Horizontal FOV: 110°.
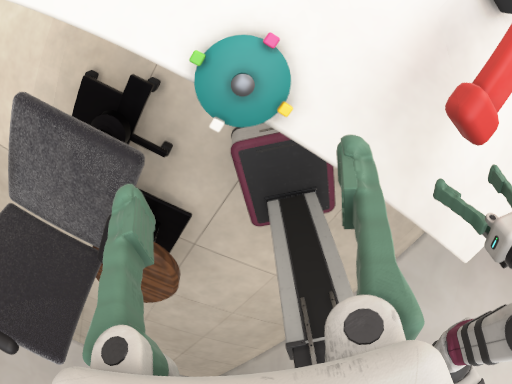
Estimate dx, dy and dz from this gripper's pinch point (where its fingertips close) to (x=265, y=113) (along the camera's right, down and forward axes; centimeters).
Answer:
(2.1, -9.4, 19.2)

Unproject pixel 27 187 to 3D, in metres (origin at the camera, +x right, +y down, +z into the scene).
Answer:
(-0.764, -0.015, 0.660)

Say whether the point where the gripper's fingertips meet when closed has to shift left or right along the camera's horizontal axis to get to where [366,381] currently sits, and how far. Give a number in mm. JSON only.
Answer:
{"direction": "right", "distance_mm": 27}

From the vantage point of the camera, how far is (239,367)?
281.0 cm

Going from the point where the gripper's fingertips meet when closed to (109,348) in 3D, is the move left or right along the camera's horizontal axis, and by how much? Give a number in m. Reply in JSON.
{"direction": "left", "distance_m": 0.031}

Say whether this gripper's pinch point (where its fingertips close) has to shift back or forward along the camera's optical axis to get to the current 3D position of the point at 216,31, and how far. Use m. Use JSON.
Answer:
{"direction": "forward", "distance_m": 0.156}

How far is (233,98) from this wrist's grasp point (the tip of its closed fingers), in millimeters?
208

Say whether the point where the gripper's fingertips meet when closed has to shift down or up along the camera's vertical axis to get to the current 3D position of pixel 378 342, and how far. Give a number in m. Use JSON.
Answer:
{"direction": "down", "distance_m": 0.037}

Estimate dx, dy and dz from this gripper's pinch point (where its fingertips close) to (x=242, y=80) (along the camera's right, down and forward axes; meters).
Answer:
(-0.006, -0.123, 0.151)

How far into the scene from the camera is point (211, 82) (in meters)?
0.30

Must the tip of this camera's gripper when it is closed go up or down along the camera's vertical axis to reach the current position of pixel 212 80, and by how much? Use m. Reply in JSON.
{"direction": "up", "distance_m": 0.129}

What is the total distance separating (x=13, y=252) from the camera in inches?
22.83

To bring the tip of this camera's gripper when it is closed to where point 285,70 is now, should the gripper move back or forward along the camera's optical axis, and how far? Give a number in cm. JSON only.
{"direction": "forward", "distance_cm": 16.3}

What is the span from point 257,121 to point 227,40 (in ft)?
0.36

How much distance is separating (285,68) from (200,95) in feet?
0.36

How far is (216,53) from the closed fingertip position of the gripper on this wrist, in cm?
21.7

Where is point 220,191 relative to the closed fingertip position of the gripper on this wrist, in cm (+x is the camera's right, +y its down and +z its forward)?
(-17.3, 0.3, 122.3)

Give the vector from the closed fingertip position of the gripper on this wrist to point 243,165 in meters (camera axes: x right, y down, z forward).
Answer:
(-0.038, -0.095, 0.871)

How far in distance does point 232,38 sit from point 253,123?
11.3cm

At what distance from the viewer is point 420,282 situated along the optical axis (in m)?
1.50
